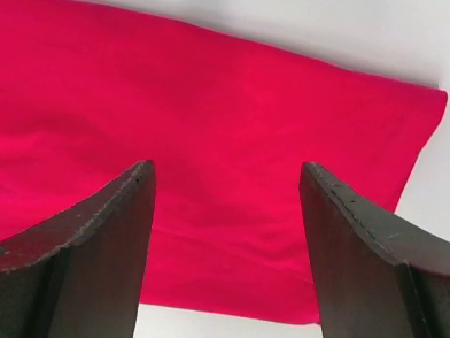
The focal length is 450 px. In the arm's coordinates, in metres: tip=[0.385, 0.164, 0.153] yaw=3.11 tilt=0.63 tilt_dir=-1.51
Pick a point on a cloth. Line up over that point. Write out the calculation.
Cloth: pixel (7, 98)
Going straight down, the gripper lands at: (243, 91)
Offset right in the image: about -0.148 m
Offset up in the image: about -0.006 m
Image right, in the arm's axes = (cos(yaw), sin(yaw)) = (cos(3.11), sin(3.11)) = (-1.000, 0.032)
Image up, in the arm's axes = (-sin(yaw), cos(yaw)) = (-0.032, -1.000)
Move = offset right * image right + offset up * image up = -0.148 * (-1.000, 0.032) + (-0.006) * (-0.032, -1.000) = (0.148, 0.001) m
Target = tip + move = (0.385, 0.164) + (0.148, 0.001) = (0.533, 0.165) m
Length of the move = sqrt(0.148^2 + 0.001^2) = 0.148 m
Lined up already (within 0.02 m)? 0.148 >= 0.02, so no
